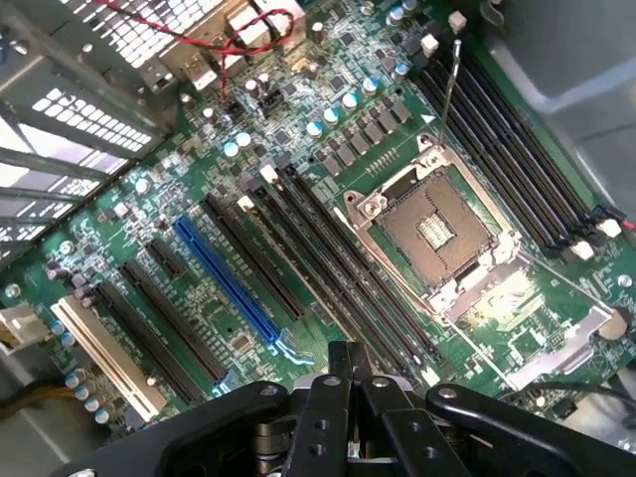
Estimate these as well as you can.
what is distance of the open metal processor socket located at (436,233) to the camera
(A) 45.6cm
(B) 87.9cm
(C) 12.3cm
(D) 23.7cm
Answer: (D)
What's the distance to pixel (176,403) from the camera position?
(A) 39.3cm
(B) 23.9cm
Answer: (B)
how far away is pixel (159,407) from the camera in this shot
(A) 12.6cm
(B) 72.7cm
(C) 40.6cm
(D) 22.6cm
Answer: (D)
